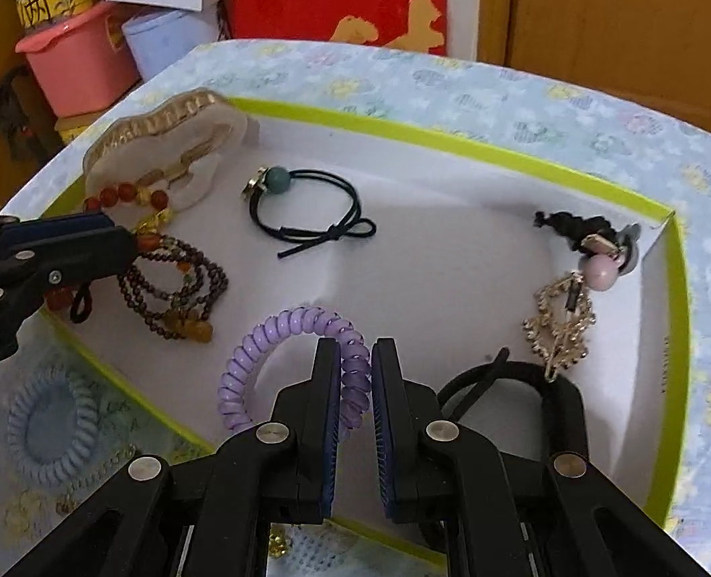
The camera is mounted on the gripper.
The point at (417, 19) sits 0.606 m from the camera.
The z-distance from the camera to the point at (632, 396) is 0.129 m.
The camera sees the point at (300, 402) at a depth of 0.090 m.
From the lens, the point at (227, 7) is about 0.592 m away.
The distance from the camera to the point at (182, 359) comes out to 0.153 m.
The point at (236, 307) appears at a camera distance of 0.167 m.
Relative to the camera, the point at (509, 338) sits at a depth of 0.149 m.
